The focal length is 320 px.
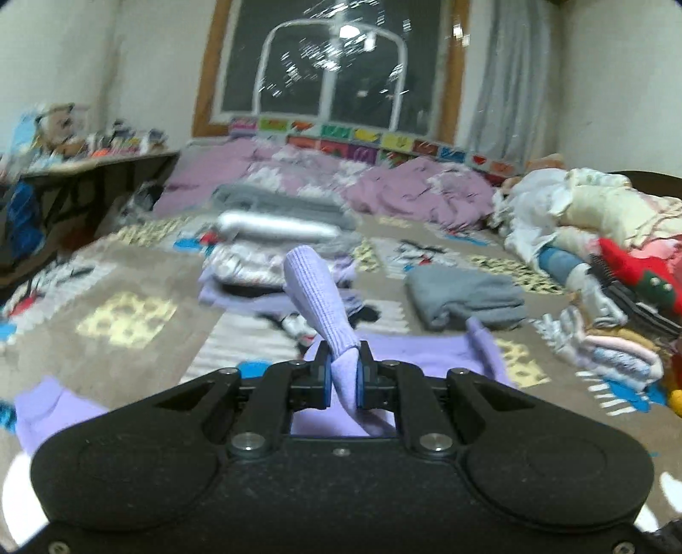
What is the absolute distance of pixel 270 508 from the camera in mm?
42

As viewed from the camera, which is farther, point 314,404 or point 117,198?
point 117,198

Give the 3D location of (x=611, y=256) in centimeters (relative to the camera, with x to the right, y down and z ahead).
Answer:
(46.6, -3.1, 40.4)

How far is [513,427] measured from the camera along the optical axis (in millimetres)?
59

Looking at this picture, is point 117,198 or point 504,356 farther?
point 117,198

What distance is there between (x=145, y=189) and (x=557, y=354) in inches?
72.07

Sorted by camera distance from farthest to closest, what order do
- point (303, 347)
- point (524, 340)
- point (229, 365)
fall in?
point (524, 340) → point (303, 347) → point (229, 365)

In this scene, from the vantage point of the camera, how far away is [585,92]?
4.103 ft

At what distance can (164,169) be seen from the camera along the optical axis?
1612 mm

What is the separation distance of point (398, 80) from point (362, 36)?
33.9 centimetres

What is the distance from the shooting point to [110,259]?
1.874 feet

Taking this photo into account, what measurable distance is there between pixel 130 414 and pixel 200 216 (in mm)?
1057

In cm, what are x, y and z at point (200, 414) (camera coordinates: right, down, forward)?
(-3.4, 3.4, 6.6)

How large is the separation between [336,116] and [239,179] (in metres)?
0.668

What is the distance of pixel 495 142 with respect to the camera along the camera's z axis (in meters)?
1.631

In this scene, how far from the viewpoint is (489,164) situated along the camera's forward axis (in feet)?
5.526

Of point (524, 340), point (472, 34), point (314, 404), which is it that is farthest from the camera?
point (472, 34)

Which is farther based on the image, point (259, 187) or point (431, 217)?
point (431, 217)

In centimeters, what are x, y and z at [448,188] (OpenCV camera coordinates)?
(52.5, -42.4, 147.6)

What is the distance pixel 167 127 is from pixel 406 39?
1.503 meters

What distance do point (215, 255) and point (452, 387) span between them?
1.416ft

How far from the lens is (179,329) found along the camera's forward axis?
1.331 ft

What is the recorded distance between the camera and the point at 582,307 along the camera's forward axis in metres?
0.469
